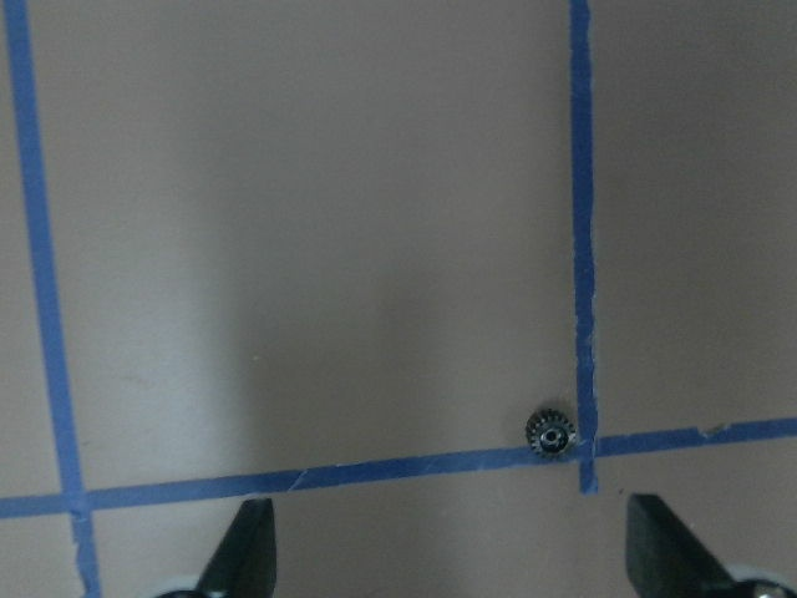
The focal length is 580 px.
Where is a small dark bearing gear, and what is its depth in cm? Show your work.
Location: (549, 430)
Endpoints: (532, 415), (566, 450)
Size in pixels = √((566 - 532)² + (450 - 415)²) = 49 px
True size ≈ 2.4 cm
Depth = focal length · true size / size in pixels = 580 · 2.4 / 49 = 28.4 cm
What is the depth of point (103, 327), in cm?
25.4
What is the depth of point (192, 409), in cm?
26.3
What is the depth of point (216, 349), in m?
0.259
